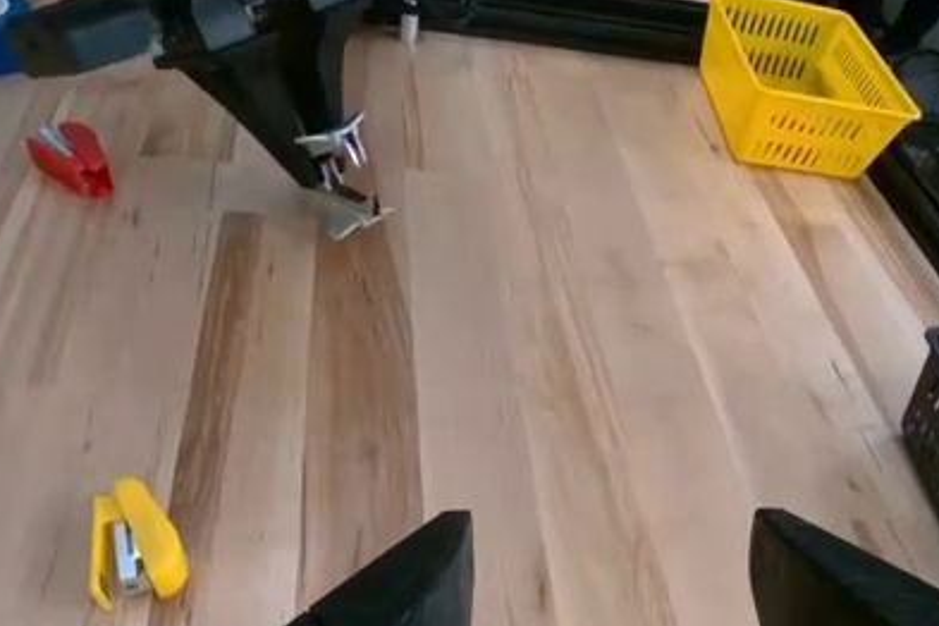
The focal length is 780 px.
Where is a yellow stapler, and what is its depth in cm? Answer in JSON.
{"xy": [139, 562], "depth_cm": 24.0}
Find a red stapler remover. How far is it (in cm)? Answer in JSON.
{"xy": [65, 151], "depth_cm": 35.2}
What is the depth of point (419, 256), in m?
0.379
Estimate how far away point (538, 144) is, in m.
0.469
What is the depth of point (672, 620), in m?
0.281
